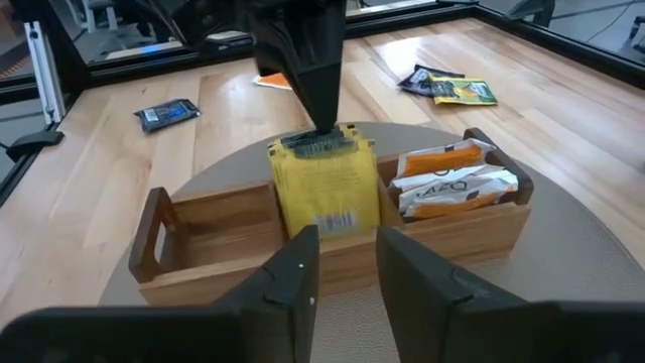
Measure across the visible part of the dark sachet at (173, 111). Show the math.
True size ≈ 7.3 cm
Endpoints: (141, 122), (195, 104)
Size in pixels = √((195 - 141)² + (122 - 104)²) = 57 px
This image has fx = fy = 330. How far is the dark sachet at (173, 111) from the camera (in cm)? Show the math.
Depth = focal length × true size / size in pixels = 330 × 7.3 / 57 = 42.3 cm
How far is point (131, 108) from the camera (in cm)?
47.4
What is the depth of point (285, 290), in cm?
6.3
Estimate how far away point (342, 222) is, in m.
0.232
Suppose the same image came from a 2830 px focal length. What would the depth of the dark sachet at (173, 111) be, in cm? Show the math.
Depth = focal length × true size / size in pixels = 2830 × 7.3 / 57 = 362.4 cm
